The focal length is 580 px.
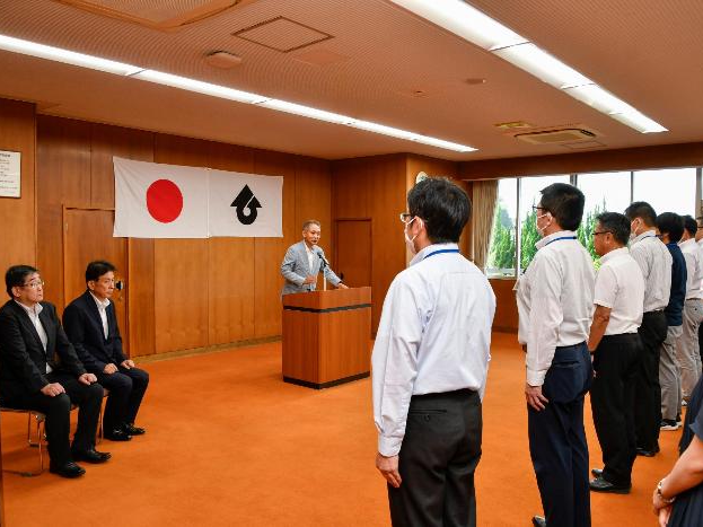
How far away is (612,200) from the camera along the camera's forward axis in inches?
378

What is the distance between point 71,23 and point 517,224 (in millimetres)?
8354

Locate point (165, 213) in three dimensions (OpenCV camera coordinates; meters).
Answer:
(-2.54, -0.68, 7.90)

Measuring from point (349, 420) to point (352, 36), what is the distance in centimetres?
317

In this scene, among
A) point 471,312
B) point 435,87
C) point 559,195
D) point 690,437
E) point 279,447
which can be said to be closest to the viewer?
point 690,437

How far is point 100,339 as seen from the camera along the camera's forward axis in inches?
178

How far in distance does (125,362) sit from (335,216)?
6290 millimetres

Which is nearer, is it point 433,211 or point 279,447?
point 433,211

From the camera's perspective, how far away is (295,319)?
6.41m

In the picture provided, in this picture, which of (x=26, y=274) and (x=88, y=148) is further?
(x=88, y=148)

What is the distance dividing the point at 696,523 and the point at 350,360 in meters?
5.22

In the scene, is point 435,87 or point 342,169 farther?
point 342,169

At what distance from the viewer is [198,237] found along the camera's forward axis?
27.3 feet

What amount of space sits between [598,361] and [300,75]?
3302 mm

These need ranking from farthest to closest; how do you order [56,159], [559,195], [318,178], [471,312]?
[318,178] > [56,159] > [559,195] > [471,312]

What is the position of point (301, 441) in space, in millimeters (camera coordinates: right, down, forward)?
(-392, 1410, 4576)

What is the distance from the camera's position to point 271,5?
3495mm

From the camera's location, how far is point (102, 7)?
136 inches

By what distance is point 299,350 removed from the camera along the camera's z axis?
21.0 ft

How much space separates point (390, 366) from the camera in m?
1.90

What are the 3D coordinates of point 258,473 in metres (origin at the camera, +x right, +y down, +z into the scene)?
(-0.63, 1.43, 3.94)

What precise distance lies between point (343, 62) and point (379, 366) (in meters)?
3.31

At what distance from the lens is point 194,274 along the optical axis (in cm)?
833
